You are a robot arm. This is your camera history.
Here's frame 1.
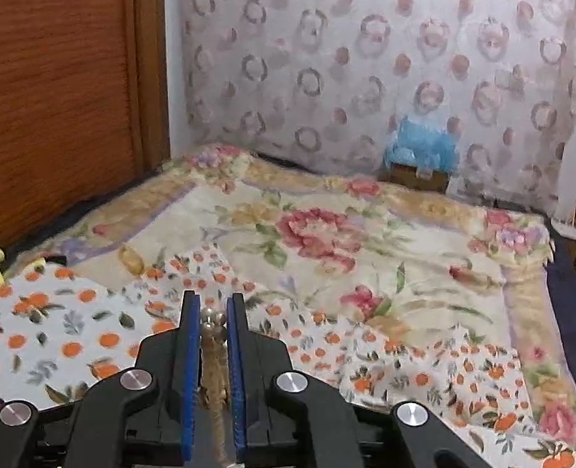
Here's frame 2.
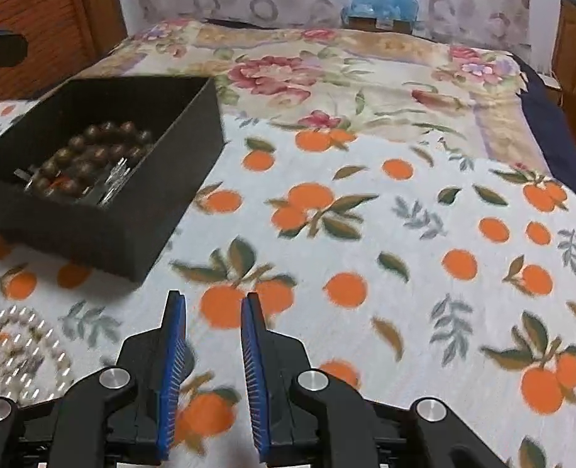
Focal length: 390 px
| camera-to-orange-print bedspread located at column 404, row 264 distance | 0.200 m. |
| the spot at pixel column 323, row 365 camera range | 0.164 m. |
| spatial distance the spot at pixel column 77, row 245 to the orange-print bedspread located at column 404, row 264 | 0.172 m. |
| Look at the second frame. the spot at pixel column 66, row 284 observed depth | 0.190 m. |
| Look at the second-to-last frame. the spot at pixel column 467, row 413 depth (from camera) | 0.512 m. |
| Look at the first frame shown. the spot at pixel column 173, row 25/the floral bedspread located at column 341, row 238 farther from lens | The spot at pixel column 173, row 25. |
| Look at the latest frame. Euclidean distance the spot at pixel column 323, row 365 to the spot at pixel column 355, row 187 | 0.118 m. |
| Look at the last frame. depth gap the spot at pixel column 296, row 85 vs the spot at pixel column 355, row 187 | 0.726 m. |
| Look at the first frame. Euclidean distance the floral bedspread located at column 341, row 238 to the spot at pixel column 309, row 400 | 1.043 m. |
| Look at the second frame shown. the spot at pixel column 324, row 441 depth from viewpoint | 0.068 m. |
